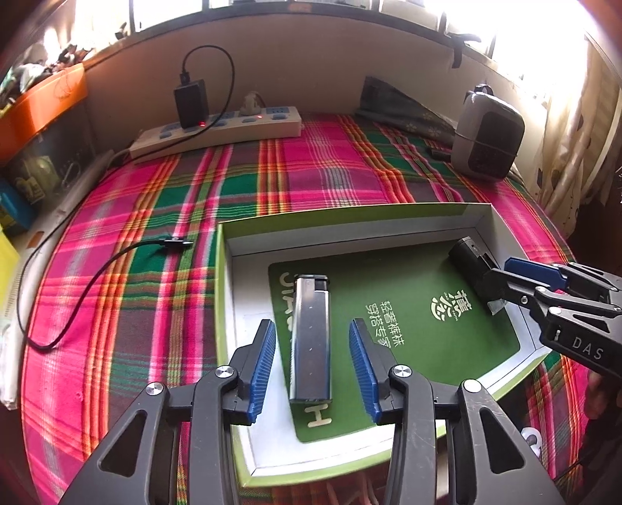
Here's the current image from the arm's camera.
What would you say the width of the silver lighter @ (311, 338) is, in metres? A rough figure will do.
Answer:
Around 0.02 m, I'd say.
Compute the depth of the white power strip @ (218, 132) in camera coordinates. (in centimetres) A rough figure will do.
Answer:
Approximately 27 cm.
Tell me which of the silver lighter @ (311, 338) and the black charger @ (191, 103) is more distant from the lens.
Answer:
The black charger is deeper.
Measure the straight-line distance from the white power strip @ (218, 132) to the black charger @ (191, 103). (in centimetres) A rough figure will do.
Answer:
It's about 6 cm.
